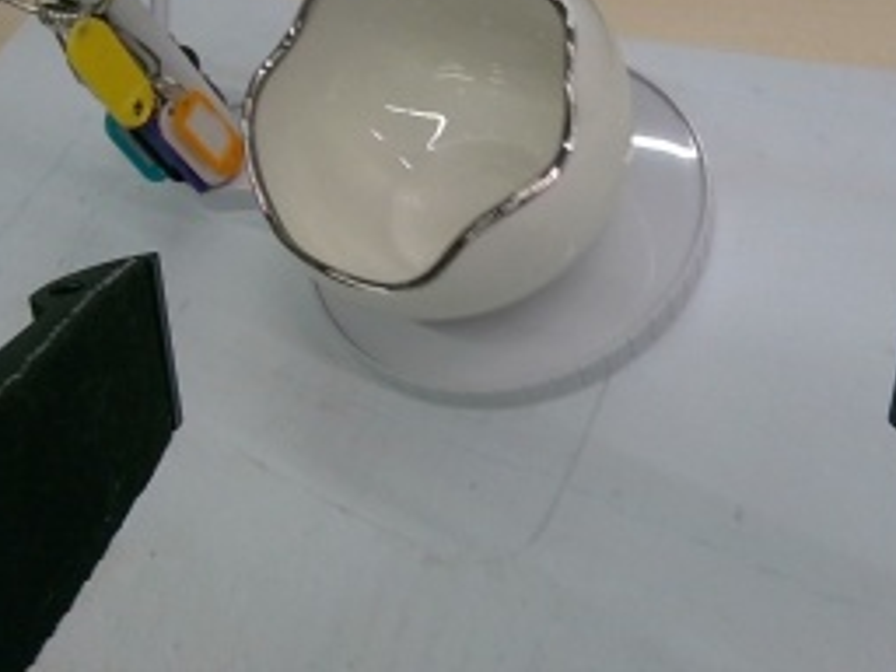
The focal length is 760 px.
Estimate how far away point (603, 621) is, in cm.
23.2
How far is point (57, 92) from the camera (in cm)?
46.8
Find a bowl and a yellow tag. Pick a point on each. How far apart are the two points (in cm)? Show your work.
Bowl: pixel (439, 117), depth: about 30.7 cm
Yellow tag: pixel (103, 64), depth: about 28.8 cm
Offset across the image: about 12.9 cm
Depth offset = 30.7 - 28.8 = 1.9 cm
Total distance = sqrt(offset across the image^2 + depth offset^2) = sqrt(12.9^2 + 1.9^2) = 13.0 cm
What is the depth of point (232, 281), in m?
0.35
